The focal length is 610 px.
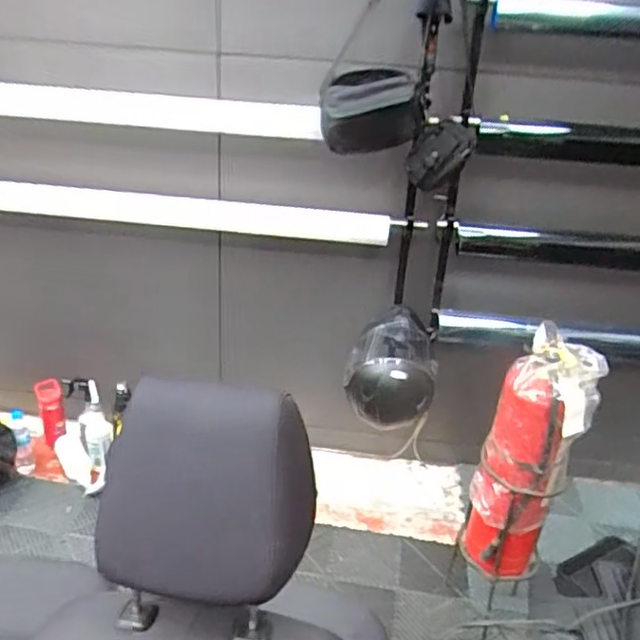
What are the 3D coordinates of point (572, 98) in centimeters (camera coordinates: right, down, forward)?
(63.4, -55.7, 153.0)

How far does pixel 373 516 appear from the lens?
1.92 meters

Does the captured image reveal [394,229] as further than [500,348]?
No

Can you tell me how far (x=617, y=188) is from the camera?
1.72m

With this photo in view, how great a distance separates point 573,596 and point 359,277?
1.09m

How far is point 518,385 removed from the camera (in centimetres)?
132.2

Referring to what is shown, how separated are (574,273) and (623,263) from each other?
12.9 cm

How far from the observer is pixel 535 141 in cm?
163.6

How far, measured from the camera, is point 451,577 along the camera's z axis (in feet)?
5.63

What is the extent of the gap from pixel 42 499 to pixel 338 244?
120.0cm

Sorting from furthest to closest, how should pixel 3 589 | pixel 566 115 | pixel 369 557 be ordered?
pixel 369 557, pixel 566 115, pixel 3 589

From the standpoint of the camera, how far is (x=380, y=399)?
1671 millimetres

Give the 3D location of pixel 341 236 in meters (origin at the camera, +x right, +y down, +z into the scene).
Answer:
(0.061, -0.237, 1.737)

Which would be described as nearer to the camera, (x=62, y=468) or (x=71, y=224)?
(x=71, y=224)

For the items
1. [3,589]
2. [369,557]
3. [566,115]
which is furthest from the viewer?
[369,557]

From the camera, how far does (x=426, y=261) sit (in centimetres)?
195.7

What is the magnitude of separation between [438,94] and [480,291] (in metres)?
0.60

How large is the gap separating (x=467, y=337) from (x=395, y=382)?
0.38 meters

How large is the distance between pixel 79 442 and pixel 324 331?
2.968 ft

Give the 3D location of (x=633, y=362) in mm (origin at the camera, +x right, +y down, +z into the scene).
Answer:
(938, 126, 1820)

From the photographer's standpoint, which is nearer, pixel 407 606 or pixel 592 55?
pixel 592 55

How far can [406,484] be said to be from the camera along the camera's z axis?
2113 millimetres

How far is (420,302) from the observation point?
207.6cm
